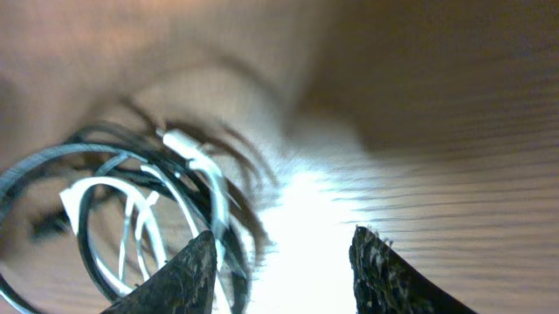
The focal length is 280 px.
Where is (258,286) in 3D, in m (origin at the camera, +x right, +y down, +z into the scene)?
(-0.011, 0.074, 0.160)

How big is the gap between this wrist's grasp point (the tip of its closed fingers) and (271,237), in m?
0.055

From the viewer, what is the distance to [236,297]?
16.5 centimetres

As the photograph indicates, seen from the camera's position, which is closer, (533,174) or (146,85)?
(533,174)

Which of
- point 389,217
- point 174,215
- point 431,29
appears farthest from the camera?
point 174,215

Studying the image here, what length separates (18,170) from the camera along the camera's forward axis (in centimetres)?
18.2

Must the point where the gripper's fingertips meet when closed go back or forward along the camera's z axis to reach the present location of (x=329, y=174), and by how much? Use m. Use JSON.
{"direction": "forward", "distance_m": 0.039}

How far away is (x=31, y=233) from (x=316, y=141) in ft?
0.680

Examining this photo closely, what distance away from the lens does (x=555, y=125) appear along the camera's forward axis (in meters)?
0.108

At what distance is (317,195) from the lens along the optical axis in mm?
138

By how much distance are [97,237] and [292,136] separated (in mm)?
142

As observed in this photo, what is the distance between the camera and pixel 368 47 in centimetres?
11.6

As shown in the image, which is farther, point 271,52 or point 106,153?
point 106,153

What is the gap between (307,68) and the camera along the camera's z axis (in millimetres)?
124

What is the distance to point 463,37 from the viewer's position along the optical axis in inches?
4.24

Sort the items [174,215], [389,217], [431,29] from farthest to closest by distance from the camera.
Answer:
[174,215], [389,217], [431,29]

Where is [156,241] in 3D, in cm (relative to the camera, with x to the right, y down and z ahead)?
(-7.1, 5.0, 16.6)

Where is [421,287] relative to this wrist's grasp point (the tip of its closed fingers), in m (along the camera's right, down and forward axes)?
(0.030, -0.008, -0.037)

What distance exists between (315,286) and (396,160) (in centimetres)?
7.9

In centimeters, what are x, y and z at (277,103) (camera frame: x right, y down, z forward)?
(0.0, -2.4, 13.1)

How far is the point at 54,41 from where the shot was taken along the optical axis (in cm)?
15.1

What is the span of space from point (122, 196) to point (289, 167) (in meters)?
0.101

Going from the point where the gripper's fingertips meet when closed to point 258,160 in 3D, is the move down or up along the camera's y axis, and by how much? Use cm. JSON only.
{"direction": "up", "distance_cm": 3.3}

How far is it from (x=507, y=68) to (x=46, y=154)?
0.241 metres

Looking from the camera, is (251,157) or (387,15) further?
(251,157)

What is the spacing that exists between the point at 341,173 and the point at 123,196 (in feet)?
0.409

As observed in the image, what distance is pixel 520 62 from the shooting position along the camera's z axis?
10.5cm
